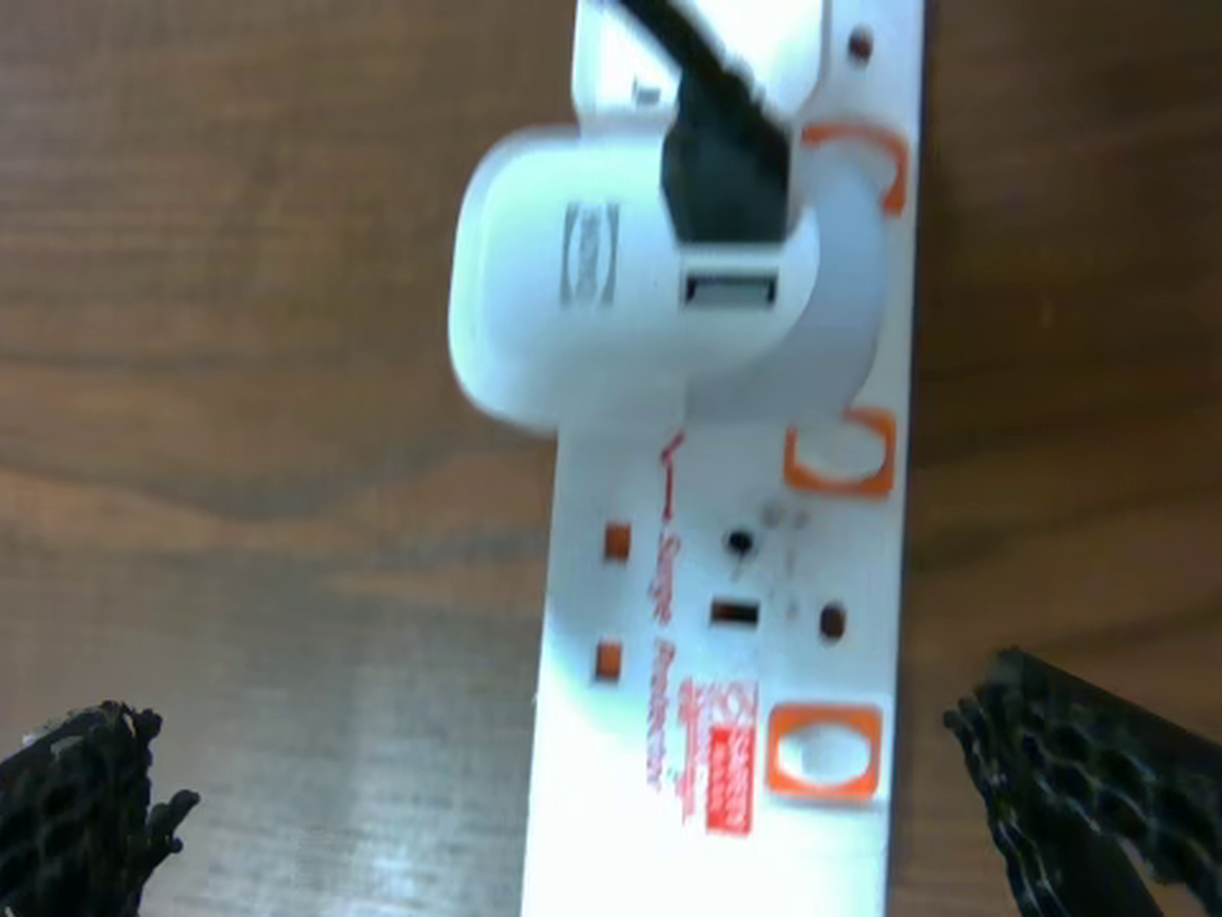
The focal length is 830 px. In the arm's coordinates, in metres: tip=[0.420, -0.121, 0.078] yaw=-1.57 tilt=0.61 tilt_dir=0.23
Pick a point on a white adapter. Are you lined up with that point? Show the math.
White adapter: pixel (701, 355)
Spot straight below the gripper: (581, 693)
Offset right in the picture ≈ 0.022 m
Offset up in the picture ≈ 0.054 m
Picture right, in the arm's axes = (cos(yaw), sin(yaw)) = (cos(-1.57), sin(-1.57)) = (0.001, -1.000)
Picture up, in the arm's axes = (-sin(yaw), cos(yaw)) = (1.000, 0.001)
Move = offset right · picture right + offset up · picture up = 0.022 · (0.001, -1.000) + 0.054 · (1.000, 0.001) = (0.054, -0.022) m
Goal = tip + move = (0.420, -0.121) + (0.054, -0.022) = (0.474, -0.143) m
Length of the move = √(0.054² + (-0.022)²) = 0.058 m
Lined up (within 0.02 m)? 0.058 ≥ 0.02, so no
